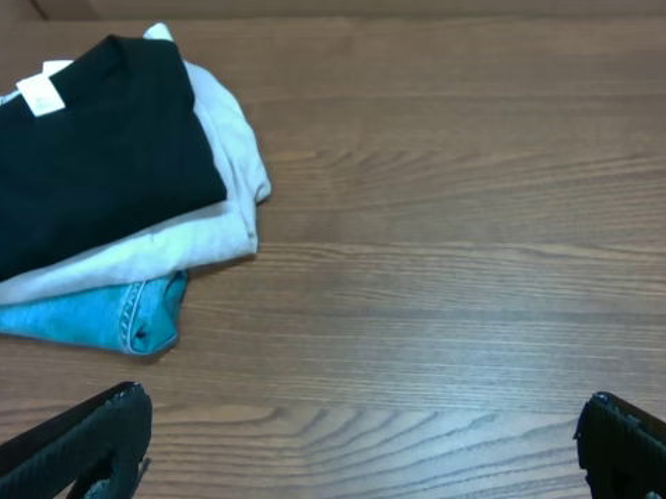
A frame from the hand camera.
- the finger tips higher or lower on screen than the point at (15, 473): Higher
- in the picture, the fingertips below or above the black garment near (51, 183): Below
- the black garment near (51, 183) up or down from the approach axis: Down
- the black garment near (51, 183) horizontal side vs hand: Left
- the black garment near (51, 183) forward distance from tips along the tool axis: 11.2 inches
